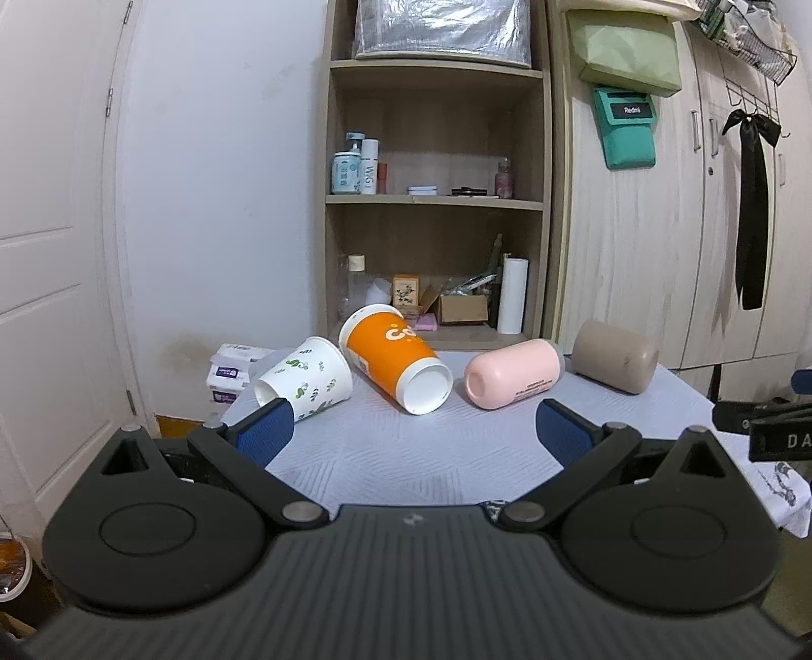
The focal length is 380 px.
1. Is it accurate to tell a viewer of this photo that the white cup at pixel (314, 376) sits on the left side of the pink cup at pixel (503, 376)?
yes
2. If a spotlight sweeping sideways lit the pink cup at pixel (503, 376) first and then the white cup at pixel (314, 376), which way was it moving, left or right?
left
